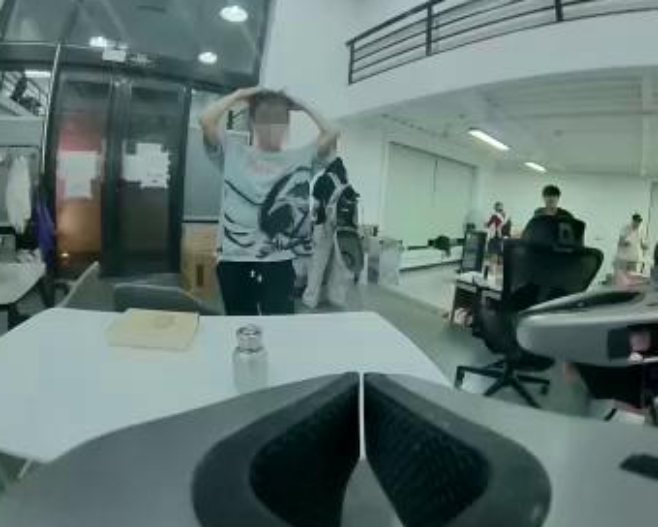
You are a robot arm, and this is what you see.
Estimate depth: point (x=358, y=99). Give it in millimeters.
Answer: 3569 mm or so.
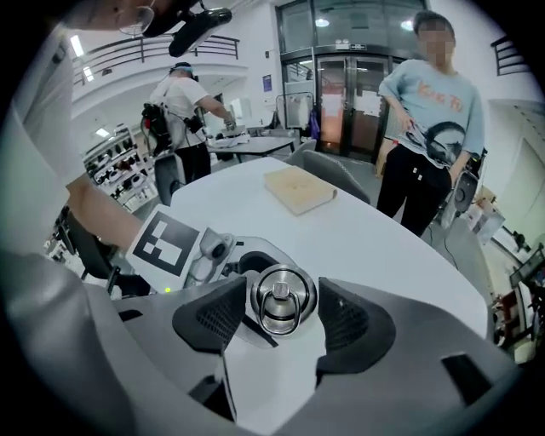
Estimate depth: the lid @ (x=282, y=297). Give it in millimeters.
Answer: 81 mm or so.
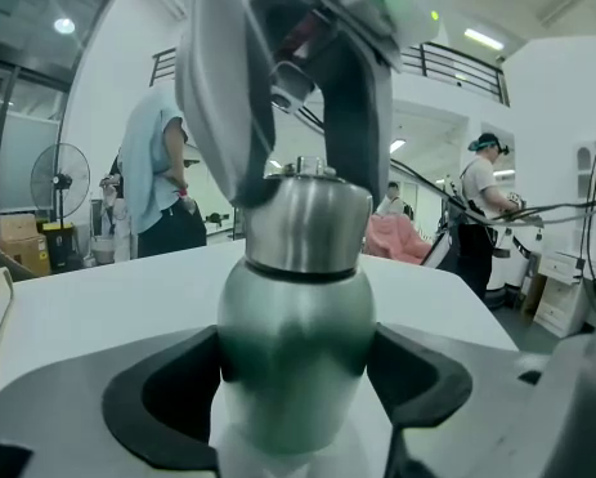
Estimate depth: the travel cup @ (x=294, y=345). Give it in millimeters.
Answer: 73 mm or so.
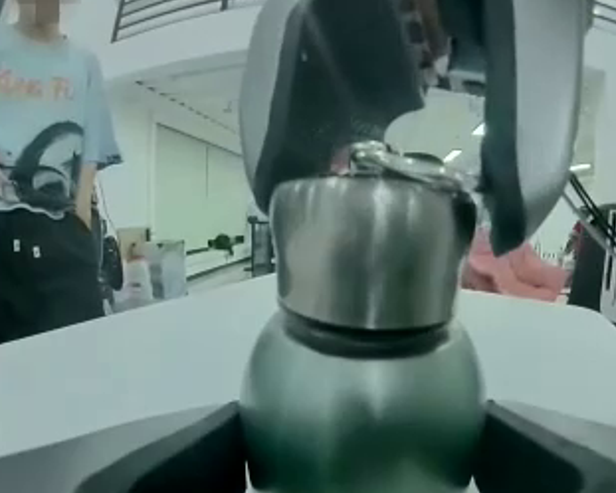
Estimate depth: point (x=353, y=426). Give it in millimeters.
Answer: 65 mm or so.
